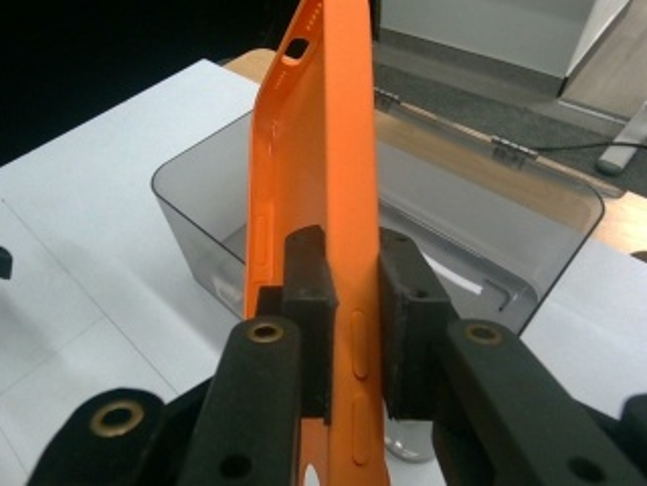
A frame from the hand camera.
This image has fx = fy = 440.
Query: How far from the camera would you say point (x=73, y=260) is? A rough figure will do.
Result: 0.36 m.
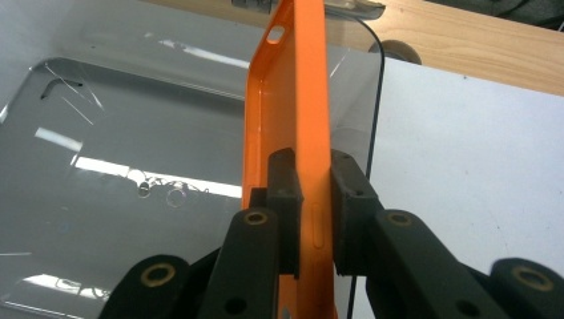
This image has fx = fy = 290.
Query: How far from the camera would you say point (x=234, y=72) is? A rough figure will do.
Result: 0.23 m.
